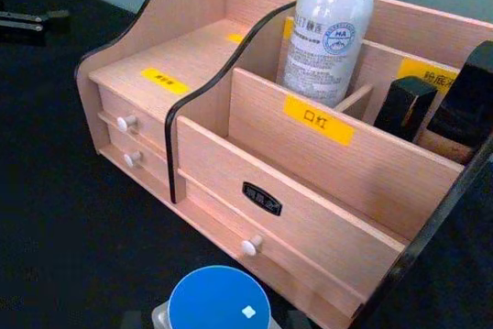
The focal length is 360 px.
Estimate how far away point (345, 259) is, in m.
0.198
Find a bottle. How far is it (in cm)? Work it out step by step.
Pixel: (333, 16)
Edges: (294, 28), (360, 50)
Size in pixels = sqrt((360 - 294)^2 + (50 - 28)^2) = 70 px
Physical size ≈ 4.3 cm
Depth = focal length * physical size / size in pixels = 360 * 4.3 / 70 = 22.1 cm
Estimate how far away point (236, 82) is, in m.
0.264
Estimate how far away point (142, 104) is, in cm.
27.1
